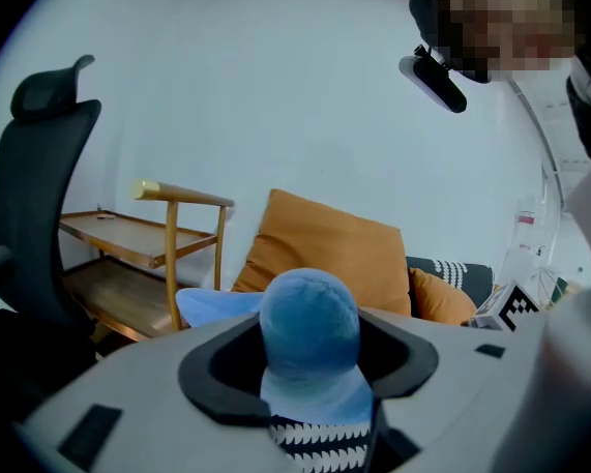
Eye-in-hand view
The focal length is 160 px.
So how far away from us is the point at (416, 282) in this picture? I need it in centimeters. 50
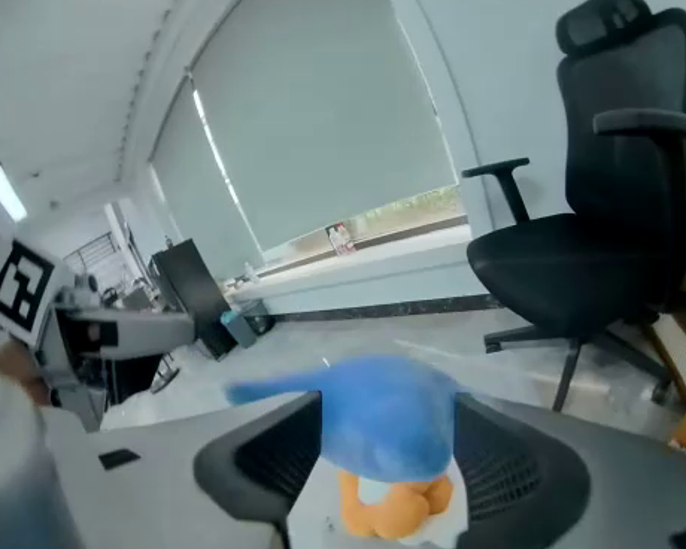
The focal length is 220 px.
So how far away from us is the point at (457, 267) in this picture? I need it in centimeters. 96
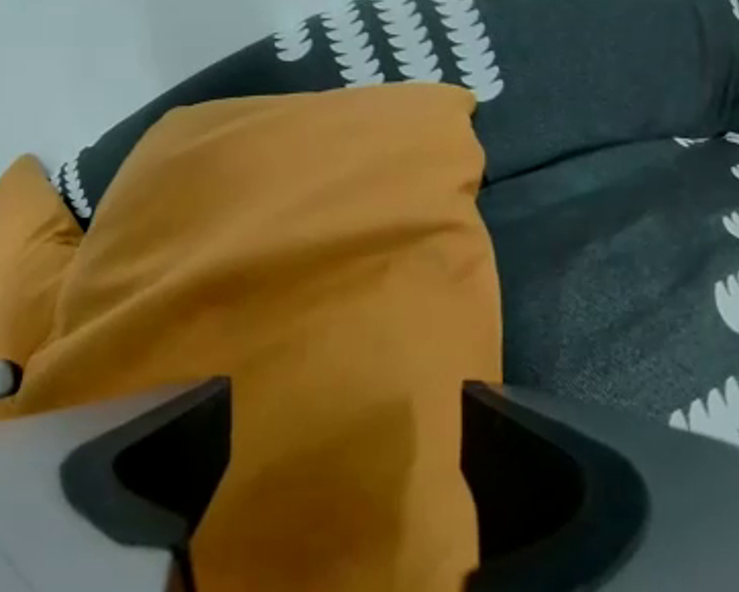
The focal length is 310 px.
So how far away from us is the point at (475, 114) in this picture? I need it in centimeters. 27
